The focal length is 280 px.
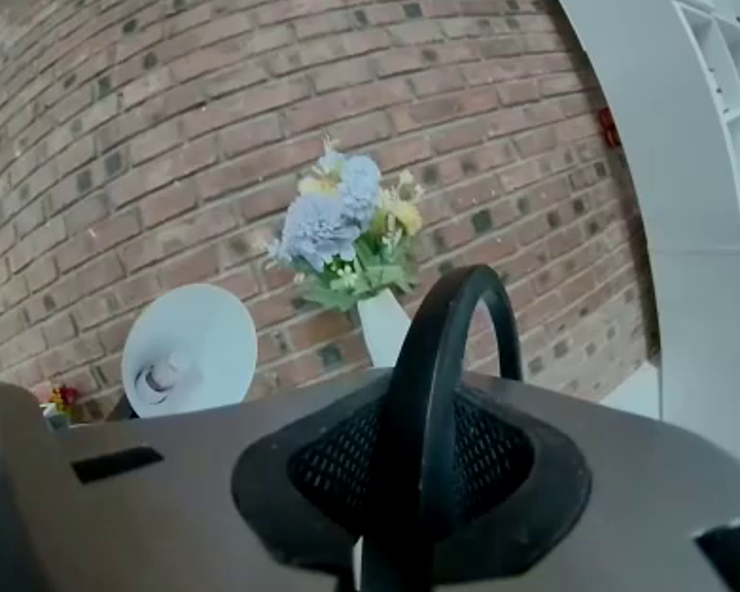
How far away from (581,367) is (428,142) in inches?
25.73

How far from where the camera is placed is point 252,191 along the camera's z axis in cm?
45.3

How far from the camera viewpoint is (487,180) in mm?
486

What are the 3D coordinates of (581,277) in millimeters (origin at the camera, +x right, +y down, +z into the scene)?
(487, -24, 555)

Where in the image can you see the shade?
[190, 347]

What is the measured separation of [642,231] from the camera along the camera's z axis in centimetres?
55.6

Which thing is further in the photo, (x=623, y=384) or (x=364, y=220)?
(x=623, y=384)

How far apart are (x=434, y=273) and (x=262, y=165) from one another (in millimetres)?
356

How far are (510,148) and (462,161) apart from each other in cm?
11.6

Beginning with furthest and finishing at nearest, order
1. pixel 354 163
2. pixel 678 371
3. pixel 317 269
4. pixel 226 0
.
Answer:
pixel 678 371, pixel 226 0, pixel 317 269, pixel 354 163

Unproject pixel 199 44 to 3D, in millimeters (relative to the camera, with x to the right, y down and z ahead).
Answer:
(-345, -435, 378)

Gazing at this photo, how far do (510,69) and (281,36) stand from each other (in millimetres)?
478

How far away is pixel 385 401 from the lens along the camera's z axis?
0.100 meters

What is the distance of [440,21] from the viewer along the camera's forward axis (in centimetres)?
40.3

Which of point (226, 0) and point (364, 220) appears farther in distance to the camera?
point (226, 0)

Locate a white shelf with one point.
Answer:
[727, 129]

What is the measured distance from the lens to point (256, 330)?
19.69 inches

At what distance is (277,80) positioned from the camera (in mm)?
412

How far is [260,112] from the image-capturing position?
16.64 inches
